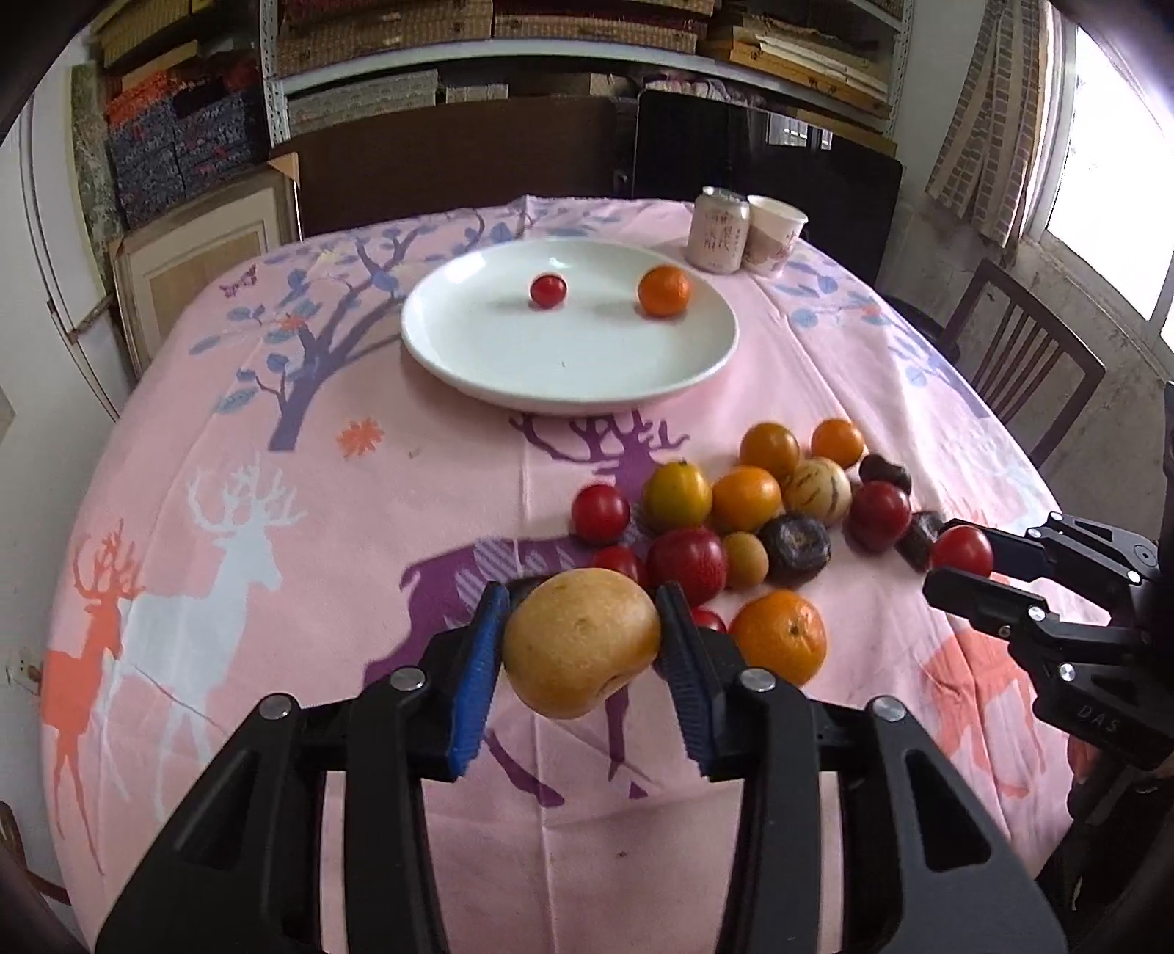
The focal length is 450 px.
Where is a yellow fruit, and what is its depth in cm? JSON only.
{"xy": [679, 498], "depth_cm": 21.6}
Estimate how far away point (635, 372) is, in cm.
31.1
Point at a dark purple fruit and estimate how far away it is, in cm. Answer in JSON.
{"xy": [874, 468], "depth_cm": 24.2}
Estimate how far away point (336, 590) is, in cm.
20.1
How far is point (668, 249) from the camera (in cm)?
47.8
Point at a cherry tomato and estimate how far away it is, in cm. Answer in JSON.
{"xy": [601, 514], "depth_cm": 21.6}
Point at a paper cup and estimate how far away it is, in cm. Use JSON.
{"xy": [776, 223], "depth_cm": 40.1}
